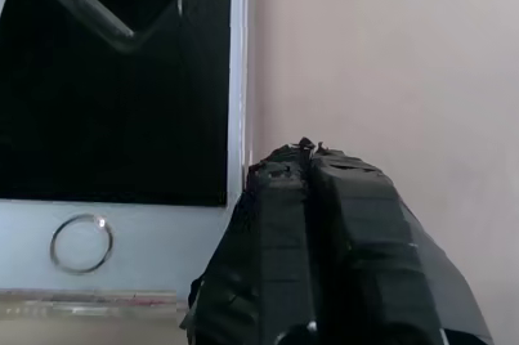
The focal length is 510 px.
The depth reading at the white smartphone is 100 mm.
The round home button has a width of 11 mm.
